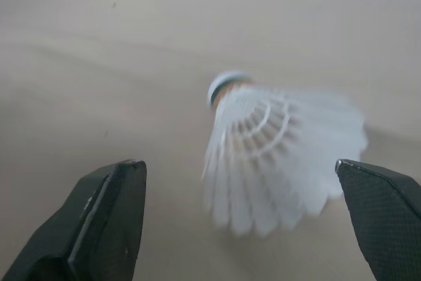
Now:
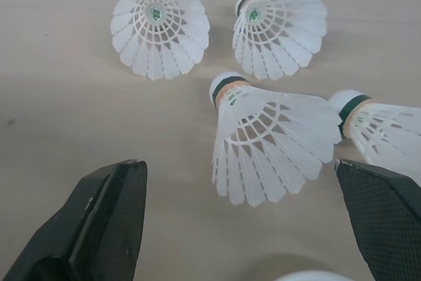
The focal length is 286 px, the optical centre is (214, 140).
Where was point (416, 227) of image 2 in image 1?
on the gripper
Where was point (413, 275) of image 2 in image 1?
on the gripper
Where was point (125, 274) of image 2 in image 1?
on the gripper
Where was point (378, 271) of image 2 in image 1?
on the gripper
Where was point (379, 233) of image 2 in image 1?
on the gripper
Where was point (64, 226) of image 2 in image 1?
on the gripper
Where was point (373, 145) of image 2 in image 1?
out of view
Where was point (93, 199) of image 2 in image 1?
on the gripper
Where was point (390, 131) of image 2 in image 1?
out of view
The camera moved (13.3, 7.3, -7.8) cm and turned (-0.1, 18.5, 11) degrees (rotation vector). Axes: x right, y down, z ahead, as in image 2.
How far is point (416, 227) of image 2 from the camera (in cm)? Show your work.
In image 1: it moves with the camera, so can't triangulate
Depth by eye ≈ 6.2 cm
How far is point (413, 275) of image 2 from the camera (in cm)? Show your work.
In image 1: it moves with the camera, so can't triangulate
Depth by eye ≈ 6.4 cm
